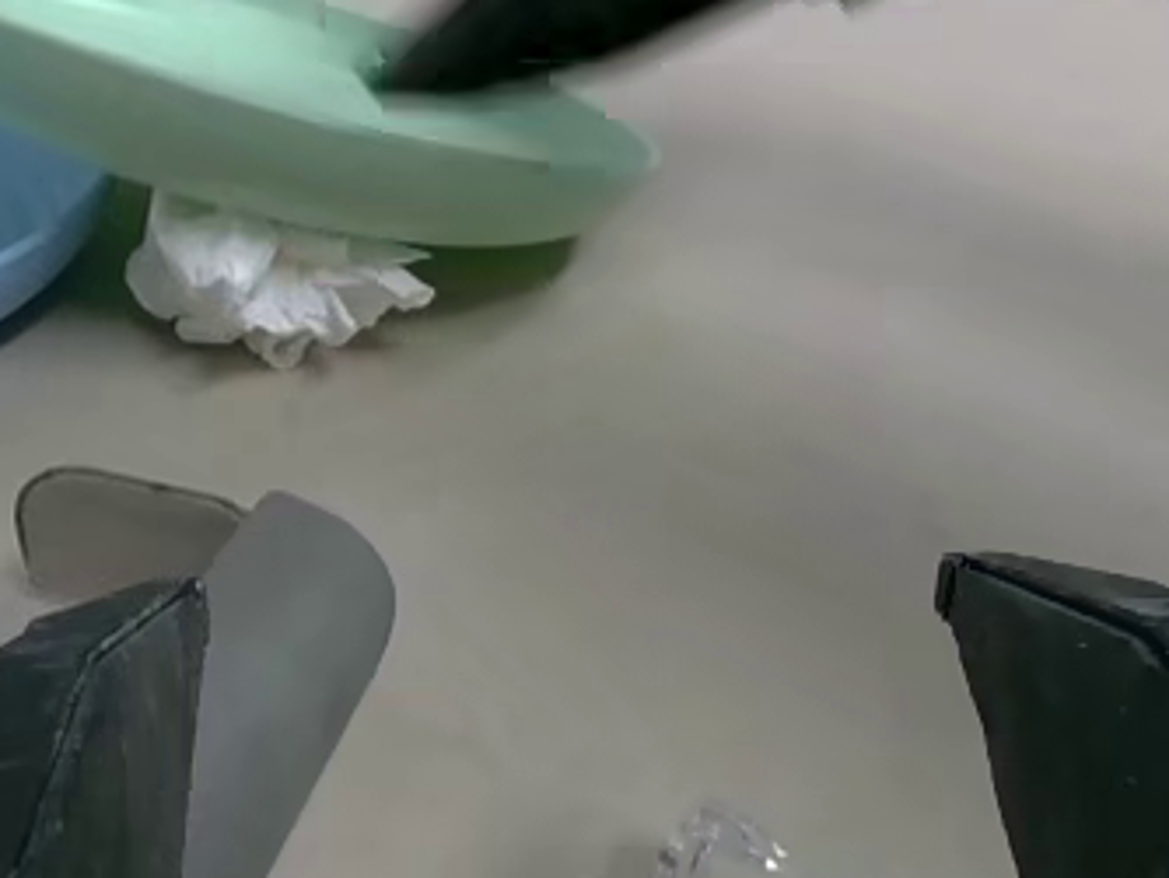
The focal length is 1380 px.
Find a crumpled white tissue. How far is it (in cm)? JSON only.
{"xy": [271, 278], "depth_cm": 26.9}
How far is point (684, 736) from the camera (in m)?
0.190
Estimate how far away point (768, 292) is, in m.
0.299
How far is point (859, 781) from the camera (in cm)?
18.4
